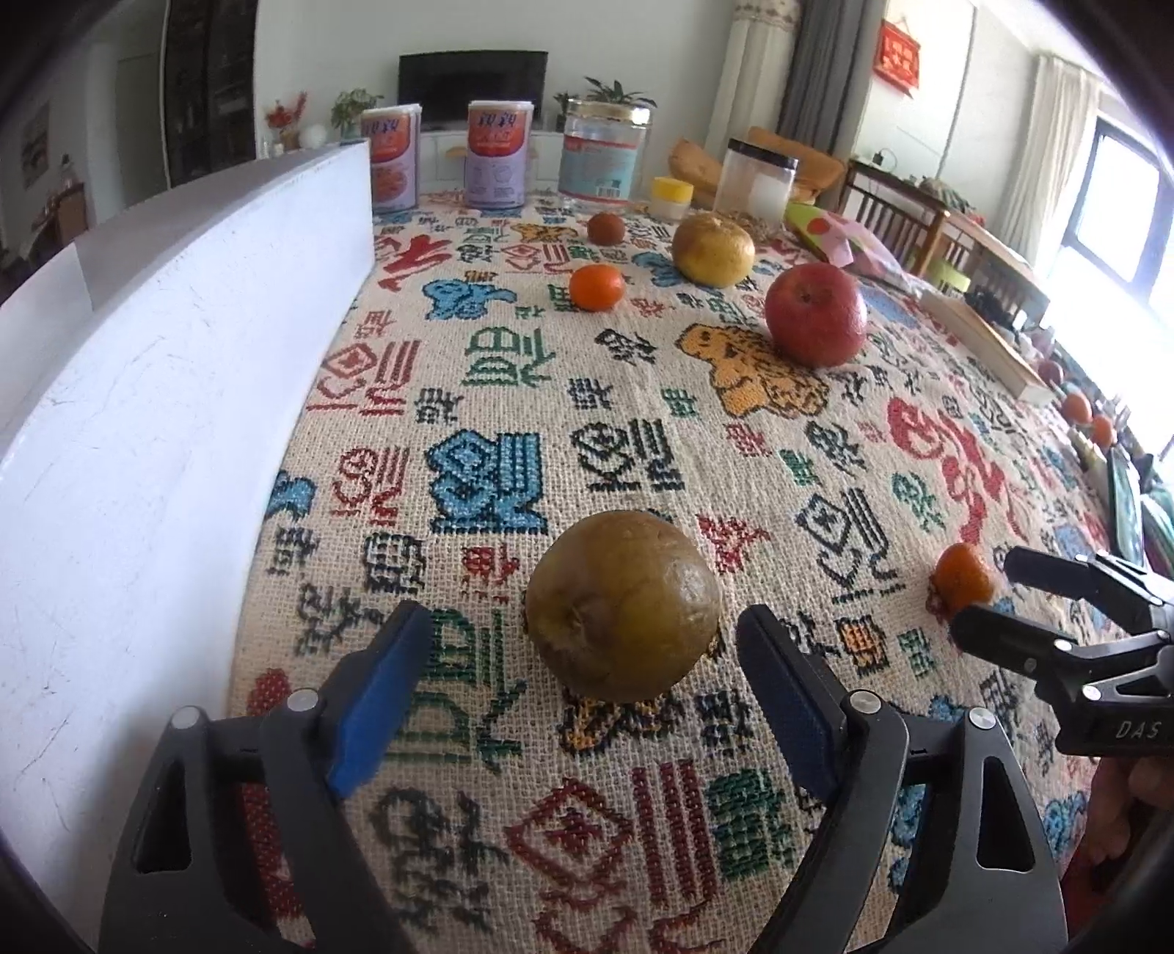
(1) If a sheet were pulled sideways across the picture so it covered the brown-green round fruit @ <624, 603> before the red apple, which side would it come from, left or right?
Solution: left
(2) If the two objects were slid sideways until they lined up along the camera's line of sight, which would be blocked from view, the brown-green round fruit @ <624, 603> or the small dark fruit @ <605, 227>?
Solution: the small dark fruit
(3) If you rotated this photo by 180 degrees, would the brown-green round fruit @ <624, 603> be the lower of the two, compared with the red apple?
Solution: no
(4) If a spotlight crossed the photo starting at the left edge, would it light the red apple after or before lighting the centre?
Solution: after
